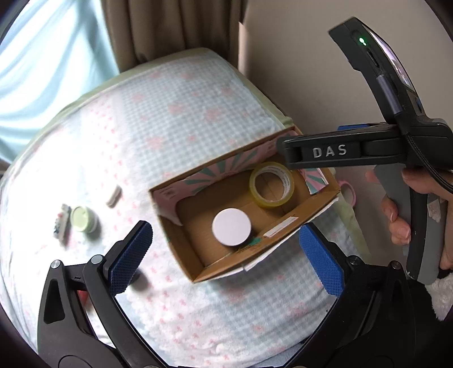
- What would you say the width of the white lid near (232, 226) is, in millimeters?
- approximately 71 mm
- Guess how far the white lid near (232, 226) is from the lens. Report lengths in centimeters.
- approximately 30.2 cm
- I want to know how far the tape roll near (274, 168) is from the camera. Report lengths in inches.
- approximately 14.5 in
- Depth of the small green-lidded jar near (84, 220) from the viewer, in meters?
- approximately 0.300 m
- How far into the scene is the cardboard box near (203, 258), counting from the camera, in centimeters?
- approximately 32.2 cm
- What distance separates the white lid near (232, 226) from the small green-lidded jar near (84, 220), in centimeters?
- approximately 34.9 cm
